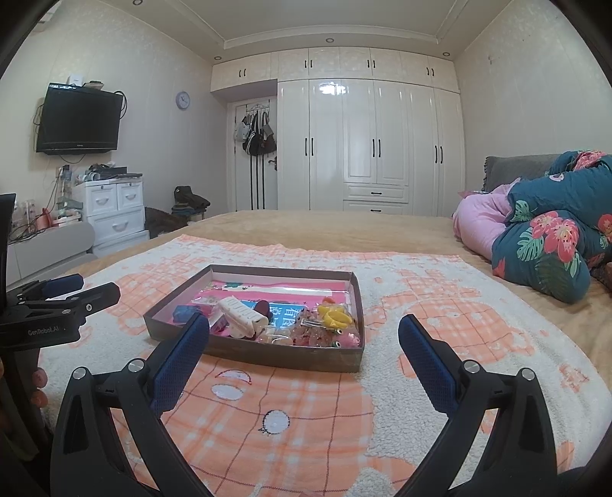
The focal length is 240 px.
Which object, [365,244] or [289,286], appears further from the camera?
[365,244]

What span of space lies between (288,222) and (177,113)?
83.11 inches

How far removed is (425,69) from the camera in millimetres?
2026

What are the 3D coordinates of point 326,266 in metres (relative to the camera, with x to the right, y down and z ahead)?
(0.055, 0.036, 0.559)

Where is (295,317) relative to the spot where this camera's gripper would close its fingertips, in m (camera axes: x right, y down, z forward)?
(-0.014, 0.066, 0.228)

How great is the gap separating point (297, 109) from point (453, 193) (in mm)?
2167

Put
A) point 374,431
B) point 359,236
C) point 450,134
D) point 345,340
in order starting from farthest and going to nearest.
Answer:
point 450,134 → point 359,236 → point 345,340 → point 374,431

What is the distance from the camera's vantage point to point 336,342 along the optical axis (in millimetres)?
256

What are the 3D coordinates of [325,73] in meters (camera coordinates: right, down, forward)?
(0.274, -2.198, 2.290)

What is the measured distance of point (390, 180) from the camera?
8.333 feet

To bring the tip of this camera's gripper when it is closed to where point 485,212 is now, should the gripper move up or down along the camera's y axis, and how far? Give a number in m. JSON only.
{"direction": "up", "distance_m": 0.179}

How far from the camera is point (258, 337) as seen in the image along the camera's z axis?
0.28m

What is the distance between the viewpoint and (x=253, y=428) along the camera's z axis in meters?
0.16

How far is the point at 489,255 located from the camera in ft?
1.92

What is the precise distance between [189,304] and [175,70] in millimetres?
2880

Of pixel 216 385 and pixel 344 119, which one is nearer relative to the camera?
pixel 216 385

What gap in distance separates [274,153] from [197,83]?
152.9cm

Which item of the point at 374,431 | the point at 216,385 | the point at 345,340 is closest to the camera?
the point at 374,431

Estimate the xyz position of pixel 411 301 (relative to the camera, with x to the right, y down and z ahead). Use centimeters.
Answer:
(19.8, 9.1, 39.3)

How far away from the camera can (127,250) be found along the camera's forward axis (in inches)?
27.11

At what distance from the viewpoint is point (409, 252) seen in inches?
28.37

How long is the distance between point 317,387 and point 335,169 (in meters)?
2.67

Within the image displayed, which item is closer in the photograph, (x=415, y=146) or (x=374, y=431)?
(x=374, y=431)

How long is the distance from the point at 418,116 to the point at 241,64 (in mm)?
2428

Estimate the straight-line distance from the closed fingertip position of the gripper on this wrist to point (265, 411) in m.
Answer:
0.14

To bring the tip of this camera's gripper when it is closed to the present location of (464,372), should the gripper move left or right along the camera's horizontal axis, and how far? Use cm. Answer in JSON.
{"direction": "right", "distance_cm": 5.3}

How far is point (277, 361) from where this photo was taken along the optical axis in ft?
0.82
